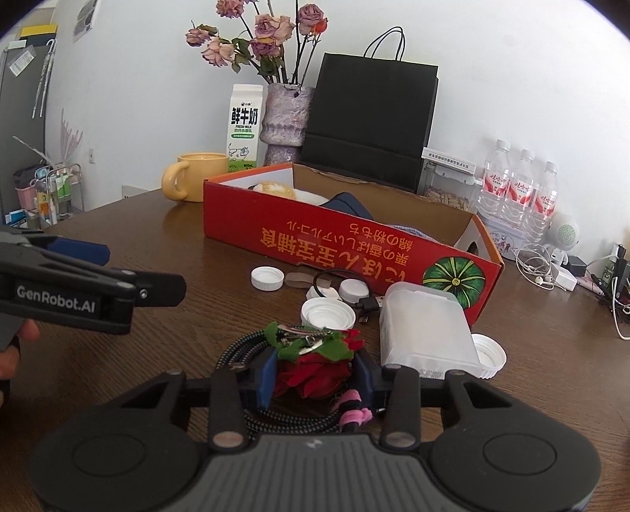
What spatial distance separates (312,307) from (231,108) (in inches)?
21.31

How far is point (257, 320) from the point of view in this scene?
22.2 cm

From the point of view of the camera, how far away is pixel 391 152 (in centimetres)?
51.7

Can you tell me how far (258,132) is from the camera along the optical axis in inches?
22.86

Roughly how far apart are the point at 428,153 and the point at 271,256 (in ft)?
1.081

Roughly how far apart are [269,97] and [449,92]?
40.4 cm

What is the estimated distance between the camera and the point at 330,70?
1.623 feet

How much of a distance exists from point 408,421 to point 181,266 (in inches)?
10.51

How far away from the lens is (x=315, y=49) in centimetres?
56.1

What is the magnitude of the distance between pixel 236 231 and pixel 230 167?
0.374 m

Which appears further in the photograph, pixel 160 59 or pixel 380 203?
pixel 160 59

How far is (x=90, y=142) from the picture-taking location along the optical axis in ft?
3.612

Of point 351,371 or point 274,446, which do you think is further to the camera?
point 351,371

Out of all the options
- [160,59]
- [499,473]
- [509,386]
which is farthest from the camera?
[160,59]

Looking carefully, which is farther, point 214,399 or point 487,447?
point 214,399

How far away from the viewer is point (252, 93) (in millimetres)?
541

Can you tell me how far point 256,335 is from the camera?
7.54 inches

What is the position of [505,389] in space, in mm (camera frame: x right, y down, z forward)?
(152, 84, 188)

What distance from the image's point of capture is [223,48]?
44.6 centimetres

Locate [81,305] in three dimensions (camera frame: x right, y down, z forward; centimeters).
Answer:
(-8.4, 0.8, 8.0)

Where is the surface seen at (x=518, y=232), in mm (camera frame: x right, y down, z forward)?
(385, -98, 453)

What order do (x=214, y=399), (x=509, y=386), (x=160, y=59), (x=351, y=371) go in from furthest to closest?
(x=160, y=59), (x=509, y=386), (x=351, y=371), (x=214, y=399)

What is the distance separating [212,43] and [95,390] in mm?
659
